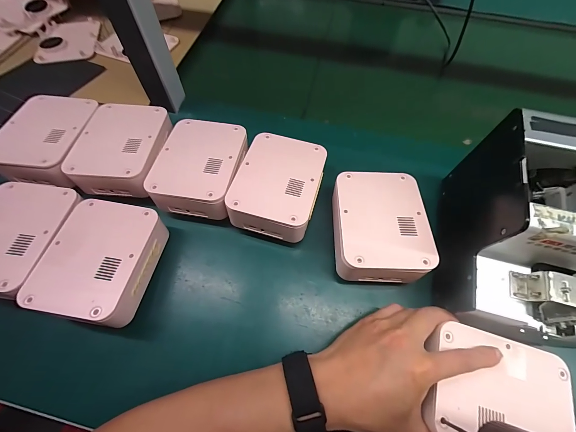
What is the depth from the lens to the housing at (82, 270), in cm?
30.5
